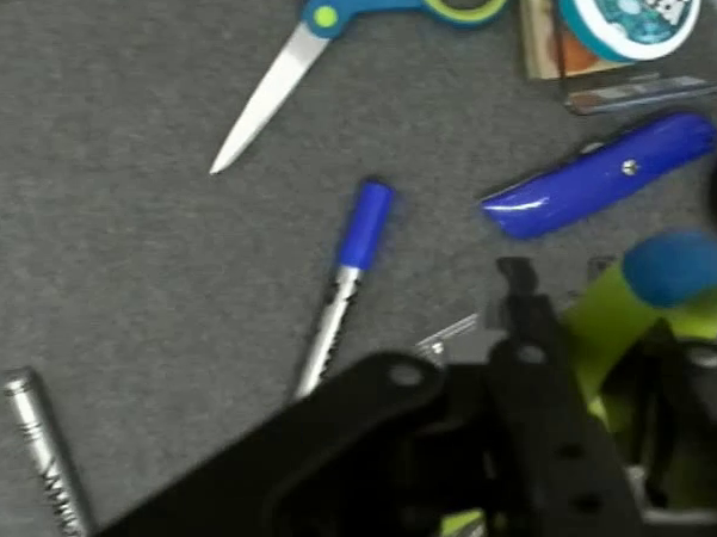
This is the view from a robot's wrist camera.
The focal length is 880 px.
1. Before I do anything, I need to know how wide the blue utility knife is.
It measures about 3.4 centimeters.
2. How far is the blue utility knife from where the picture was taken?
Somewhere near 46.9 centimeters.
3. How long is the blue utility knife physically?
That's around 12.8 centimeters.
